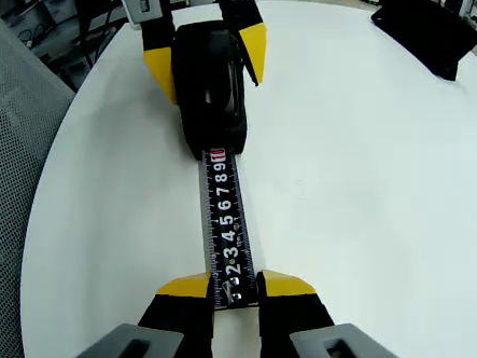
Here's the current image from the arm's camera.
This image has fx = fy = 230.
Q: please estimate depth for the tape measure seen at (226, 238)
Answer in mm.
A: That's 130 mm.
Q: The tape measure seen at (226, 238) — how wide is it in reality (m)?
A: It's about 0.025 m across.
